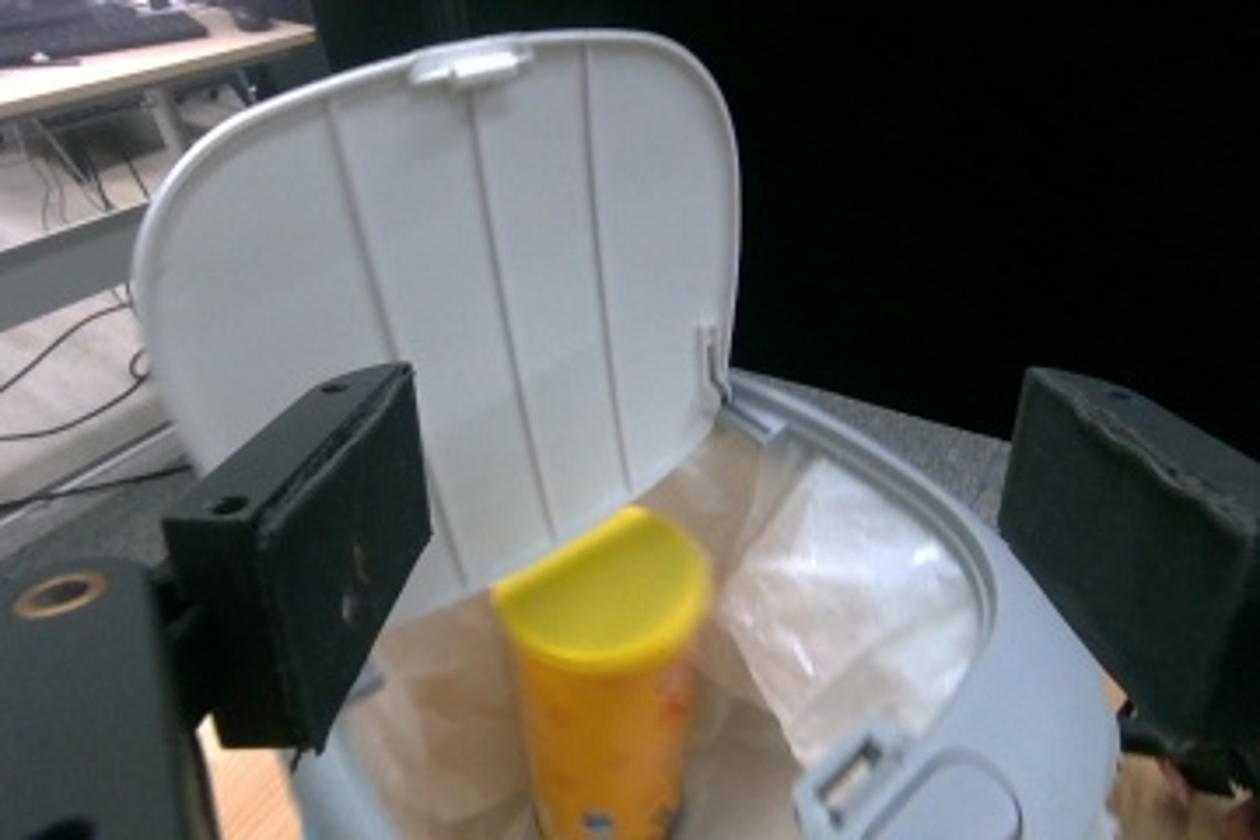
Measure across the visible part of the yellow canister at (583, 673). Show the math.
True span ≈ 5.9 cm
Endpoints: (516, 673), (691, 673)
Span in the image = 691 − 516 = 175 px
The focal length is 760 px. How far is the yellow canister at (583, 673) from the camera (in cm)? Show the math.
Distance = focal length × true span / span in the image = 760 × 5.9 / 175 = 25.6 cm
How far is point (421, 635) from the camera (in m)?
0.262
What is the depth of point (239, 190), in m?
0.148
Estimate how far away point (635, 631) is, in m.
0.244
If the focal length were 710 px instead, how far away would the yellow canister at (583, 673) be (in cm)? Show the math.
Distance = focal length × true span / span in the image = 710 × 5.9 / 175 = 23.9 cm
